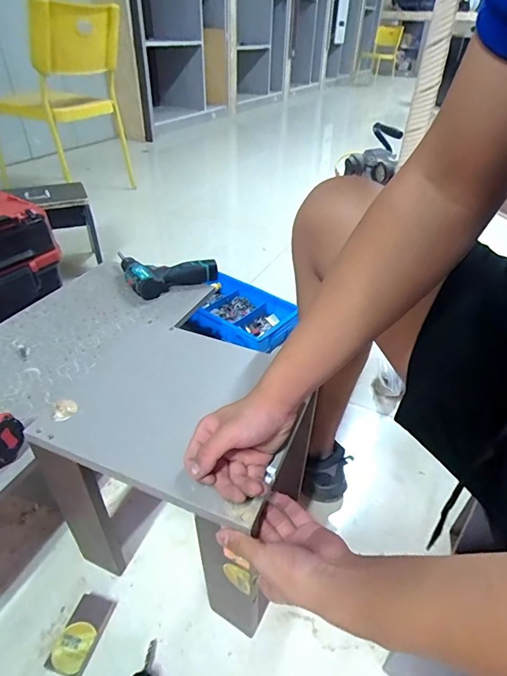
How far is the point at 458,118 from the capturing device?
29.5 centimetres

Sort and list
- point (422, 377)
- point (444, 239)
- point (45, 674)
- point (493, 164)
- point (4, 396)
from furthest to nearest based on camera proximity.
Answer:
point (4, 396) > point (45, 674) > point (422, 377) > point (444, 239) > point (493, 164)

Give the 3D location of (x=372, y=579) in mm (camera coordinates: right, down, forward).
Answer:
(95, 191, 324)

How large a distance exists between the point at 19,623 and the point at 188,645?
25.5cm

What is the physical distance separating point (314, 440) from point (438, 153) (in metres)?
0.532

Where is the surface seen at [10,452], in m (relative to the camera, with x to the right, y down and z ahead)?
(-0.329, 0.155, 0.554)

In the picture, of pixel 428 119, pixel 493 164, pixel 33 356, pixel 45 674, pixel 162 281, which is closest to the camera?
pixel 493 164

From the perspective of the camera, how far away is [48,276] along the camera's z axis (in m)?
1.047

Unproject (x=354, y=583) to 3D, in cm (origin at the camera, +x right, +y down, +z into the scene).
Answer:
(8.0, 19.6, 32.7)

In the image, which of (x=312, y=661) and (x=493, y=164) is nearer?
(x=493, y=164)

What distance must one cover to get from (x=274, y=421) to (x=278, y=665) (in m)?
0.400

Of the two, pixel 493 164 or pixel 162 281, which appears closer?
pixel 493 164

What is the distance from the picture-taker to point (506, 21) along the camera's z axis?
241 mm

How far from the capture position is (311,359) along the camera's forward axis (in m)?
0.399

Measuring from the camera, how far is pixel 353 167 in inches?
53.49

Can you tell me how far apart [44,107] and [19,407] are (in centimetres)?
148.7

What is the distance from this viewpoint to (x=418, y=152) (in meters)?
0.329

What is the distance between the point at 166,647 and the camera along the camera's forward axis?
58.5 cm

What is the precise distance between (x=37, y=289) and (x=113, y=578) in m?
0.707

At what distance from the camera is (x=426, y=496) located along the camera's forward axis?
79.0 centimetres

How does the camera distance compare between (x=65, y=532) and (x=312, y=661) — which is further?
(x=65, y=532)

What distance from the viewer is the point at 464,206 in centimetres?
31.8

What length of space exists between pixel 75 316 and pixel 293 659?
0.710 m
